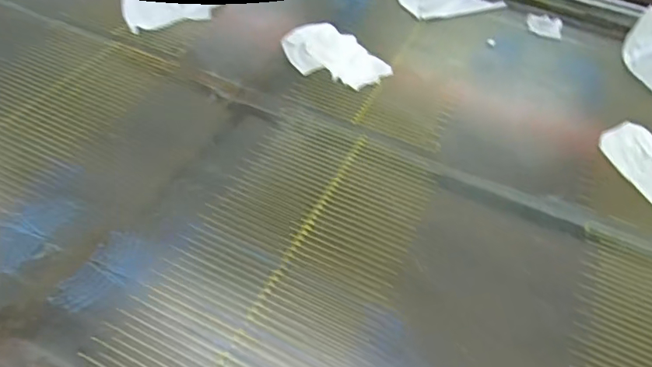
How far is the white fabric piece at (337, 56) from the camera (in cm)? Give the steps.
Opposite edges: (286, 34), (380, 81)
Physical size ≈ 19.5 cm
Apparent size = √((380 − 286)² + (81 − 34)²) = 105 px
Focal length ≈ 490 px
Distance = focal length × physical size / apparent size = 490 × 19.5 / 105 = 91.0 cm
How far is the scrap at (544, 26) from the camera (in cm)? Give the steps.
Opposite edges: (526, 21), (562, 29)
Physical size ≈ 7.8 cm
Apparent size = √((562 − 526)² + (29 − 21)²) = 37 px
Distance = focal length × physical size / apparent size = 490 × 7.8 / 37 = 103.3 cm
